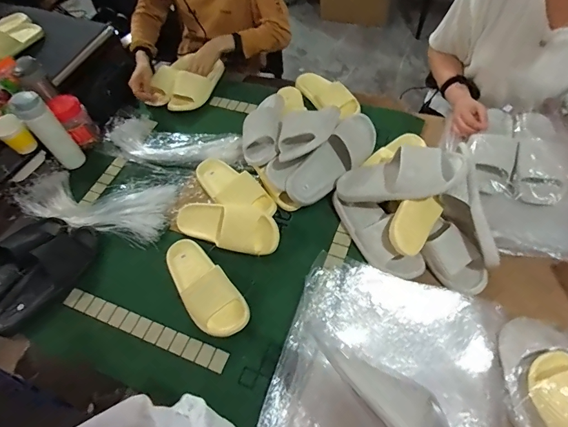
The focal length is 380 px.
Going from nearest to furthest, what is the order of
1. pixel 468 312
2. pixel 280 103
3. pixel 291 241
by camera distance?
1. pixel 468 312
2. pixel 291 241
3. pixel 280 103

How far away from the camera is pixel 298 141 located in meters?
0.818

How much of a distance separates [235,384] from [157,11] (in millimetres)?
1136

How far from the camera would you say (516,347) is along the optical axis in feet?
2.041

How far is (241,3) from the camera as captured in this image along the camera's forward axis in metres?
1.111

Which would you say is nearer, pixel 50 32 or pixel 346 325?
pixel 346 325

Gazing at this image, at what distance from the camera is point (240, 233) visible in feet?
2.638

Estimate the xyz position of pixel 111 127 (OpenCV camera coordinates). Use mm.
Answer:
(-474, -237, 1049)

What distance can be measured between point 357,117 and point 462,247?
392 millimetres

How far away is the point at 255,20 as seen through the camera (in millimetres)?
1122

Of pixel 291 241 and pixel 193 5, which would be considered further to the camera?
pixel 193 5

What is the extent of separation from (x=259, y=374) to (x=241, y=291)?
0.163 metres

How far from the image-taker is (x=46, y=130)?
0.914m

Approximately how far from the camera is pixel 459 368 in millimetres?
653

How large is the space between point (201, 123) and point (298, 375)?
737 millimetres

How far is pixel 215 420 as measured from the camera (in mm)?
396

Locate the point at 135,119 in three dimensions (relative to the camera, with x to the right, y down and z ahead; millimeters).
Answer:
(-418, -265, 1067)

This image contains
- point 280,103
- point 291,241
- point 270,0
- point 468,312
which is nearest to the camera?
point 468,312

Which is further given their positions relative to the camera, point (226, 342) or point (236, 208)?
point (236, 208)

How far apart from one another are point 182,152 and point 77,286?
15.48 inches

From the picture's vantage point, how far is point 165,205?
912 millimetres

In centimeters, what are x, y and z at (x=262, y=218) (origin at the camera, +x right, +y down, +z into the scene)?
(-4.6, 1.1, 81.3)

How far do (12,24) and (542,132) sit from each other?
4.991 feet
